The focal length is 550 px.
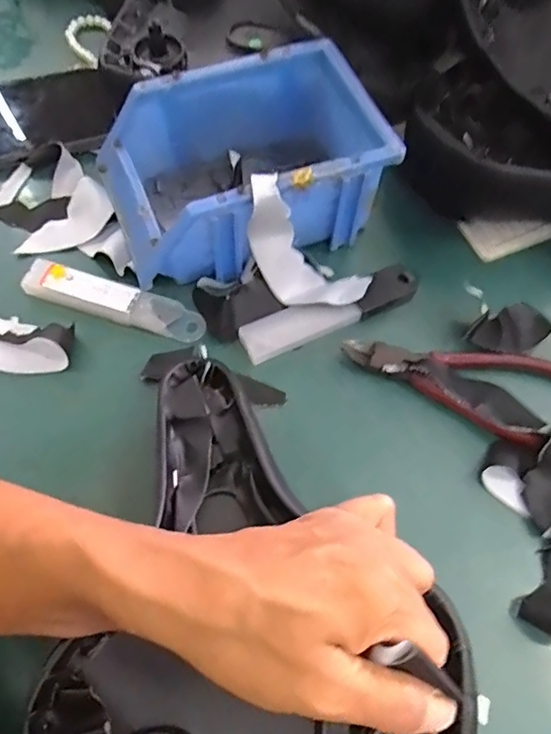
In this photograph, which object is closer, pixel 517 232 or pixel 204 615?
pixel 204 615

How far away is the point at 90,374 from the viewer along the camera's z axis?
1.155ft

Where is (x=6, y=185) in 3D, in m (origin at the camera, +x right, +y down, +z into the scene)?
(-0.209, -0.141, 0.426)

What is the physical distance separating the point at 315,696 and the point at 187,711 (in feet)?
0.30

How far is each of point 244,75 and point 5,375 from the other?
26.1cm

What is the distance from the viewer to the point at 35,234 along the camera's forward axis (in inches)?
15.84

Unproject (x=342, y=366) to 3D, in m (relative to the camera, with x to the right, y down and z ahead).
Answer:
(0.043, 0.000, 0.360)

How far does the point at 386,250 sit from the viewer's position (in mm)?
421

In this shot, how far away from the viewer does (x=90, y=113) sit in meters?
0.44

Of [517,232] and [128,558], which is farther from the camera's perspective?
[517,232]

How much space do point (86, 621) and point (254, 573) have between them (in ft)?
0.26

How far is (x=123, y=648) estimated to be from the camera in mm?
234

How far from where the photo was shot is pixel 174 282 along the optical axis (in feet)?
1.24

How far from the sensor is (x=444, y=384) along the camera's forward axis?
1.119ft

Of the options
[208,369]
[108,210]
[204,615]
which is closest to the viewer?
[204,615]

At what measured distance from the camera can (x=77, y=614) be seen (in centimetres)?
20.4

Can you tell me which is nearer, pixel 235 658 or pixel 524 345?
pixel 235 658

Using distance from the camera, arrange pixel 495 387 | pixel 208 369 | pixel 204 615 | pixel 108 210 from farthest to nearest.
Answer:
pixel 108 210 → pixel 495 387 → pixel 208 369 → pixel 204 615

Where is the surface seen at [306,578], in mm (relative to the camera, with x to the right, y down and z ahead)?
(11, 72, 184)

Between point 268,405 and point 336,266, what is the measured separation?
128 mm

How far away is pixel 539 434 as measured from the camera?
1.043ft

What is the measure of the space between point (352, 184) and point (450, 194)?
3.94 inches

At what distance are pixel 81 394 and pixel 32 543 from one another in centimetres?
16.2
